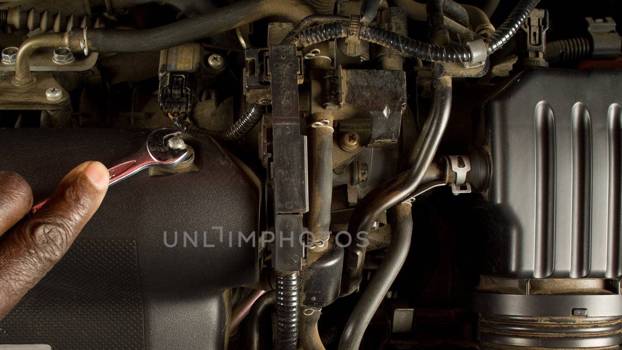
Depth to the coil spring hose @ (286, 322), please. 14.0 inches.
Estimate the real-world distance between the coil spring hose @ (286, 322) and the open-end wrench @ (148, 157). 4.3 inches.
